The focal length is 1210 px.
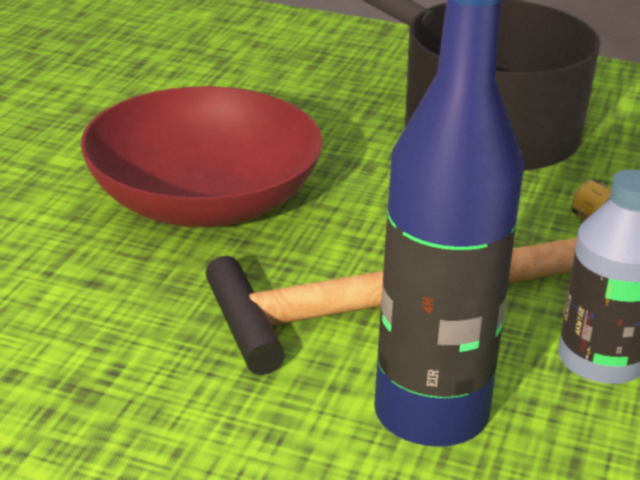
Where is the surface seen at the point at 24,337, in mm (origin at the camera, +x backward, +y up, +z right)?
(-845, -68, -206)

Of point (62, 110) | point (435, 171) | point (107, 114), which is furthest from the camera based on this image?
point (62, 110)

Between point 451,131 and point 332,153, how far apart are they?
43.0 cm

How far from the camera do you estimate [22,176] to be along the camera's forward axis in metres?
1.034

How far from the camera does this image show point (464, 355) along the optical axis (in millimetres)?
726

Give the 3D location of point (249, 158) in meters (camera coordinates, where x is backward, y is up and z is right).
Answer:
(-1.050, 0.071, -0.061)

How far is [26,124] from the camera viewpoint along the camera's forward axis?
111.4 cm

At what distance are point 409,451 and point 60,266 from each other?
32.1 cm

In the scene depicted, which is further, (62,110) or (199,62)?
(199,62)

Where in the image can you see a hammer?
(331, 298)

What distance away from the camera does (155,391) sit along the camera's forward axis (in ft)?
2.626

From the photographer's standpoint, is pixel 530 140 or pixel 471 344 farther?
pixel 530 140

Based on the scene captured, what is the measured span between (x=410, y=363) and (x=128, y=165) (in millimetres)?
386

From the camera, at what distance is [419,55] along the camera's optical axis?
1059mm

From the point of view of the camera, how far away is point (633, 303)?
0.786m

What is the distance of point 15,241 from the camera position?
0.948 meters

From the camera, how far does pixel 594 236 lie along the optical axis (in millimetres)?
782

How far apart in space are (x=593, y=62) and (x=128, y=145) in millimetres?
408
